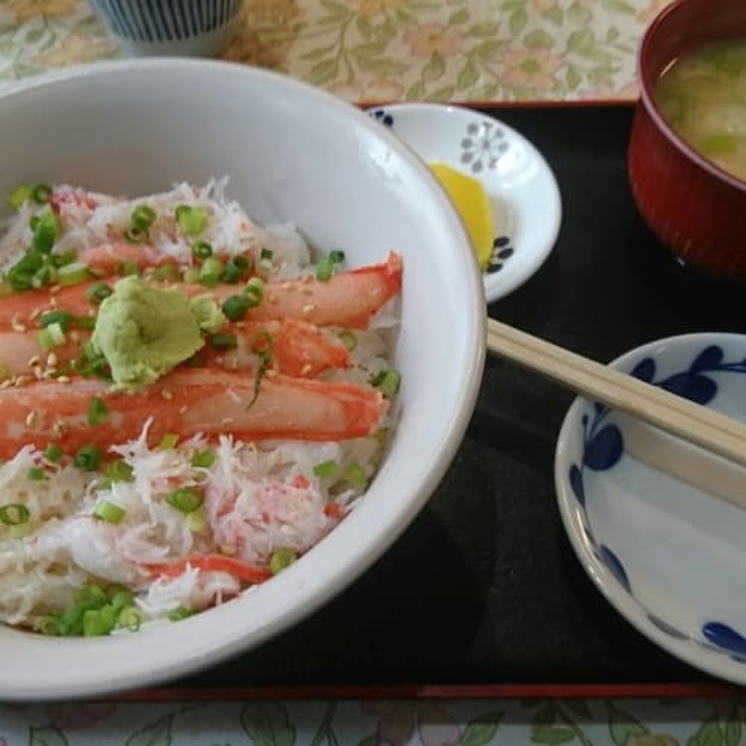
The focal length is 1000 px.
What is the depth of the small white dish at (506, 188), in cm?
40.0
